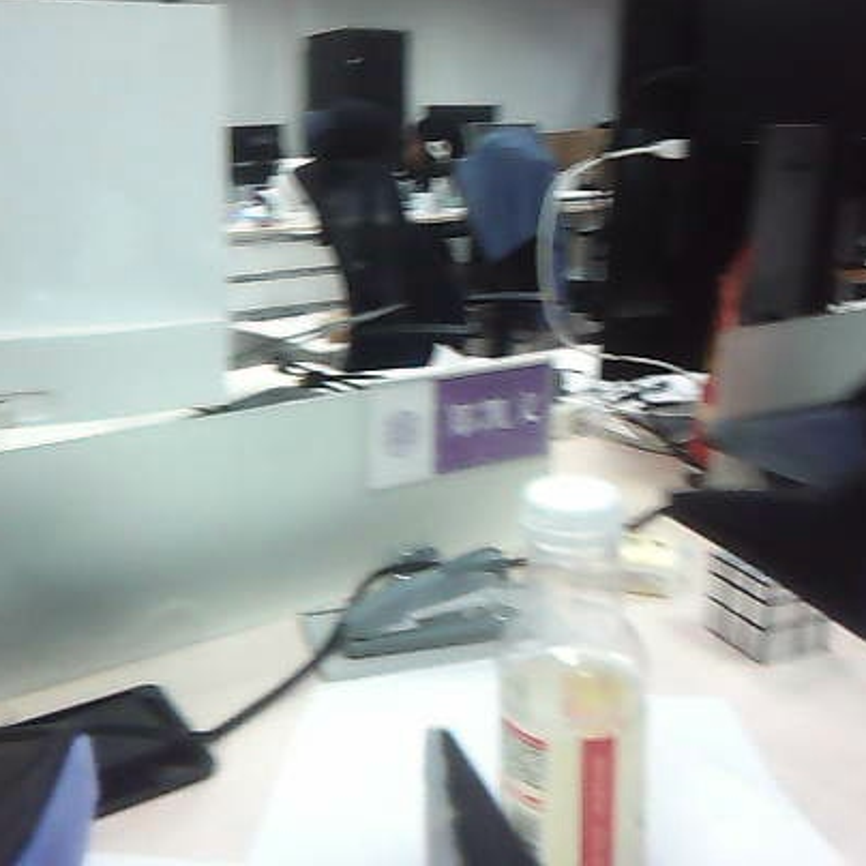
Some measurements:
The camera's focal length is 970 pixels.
### Would a gripper entering from the left border of the photo reach the plastic bottle at (571, 667) sooner than one entering from the right border? Return JSON.
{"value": "no"}

### Reading the image line by line, starting at the top like a page of text, which of the plastic bottle at (571, 667) or the whitish rounded cap at (575, 513) comes later? Return JSON.
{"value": "the plastic bottle"}

